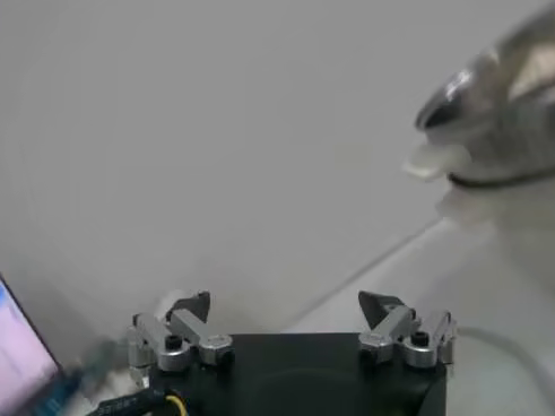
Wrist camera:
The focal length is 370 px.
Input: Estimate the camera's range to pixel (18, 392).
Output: 69.2 cm.
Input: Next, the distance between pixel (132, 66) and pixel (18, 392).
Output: 66.0 cm.
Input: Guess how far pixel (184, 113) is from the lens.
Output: 68.7 cm.
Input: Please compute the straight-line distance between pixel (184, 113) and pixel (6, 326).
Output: 54.3 cm.
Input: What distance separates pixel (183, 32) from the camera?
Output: 65.4 cm.
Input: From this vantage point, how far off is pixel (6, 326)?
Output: 70.2 cm.
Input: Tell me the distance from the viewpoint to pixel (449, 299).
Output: 49.7 cm.
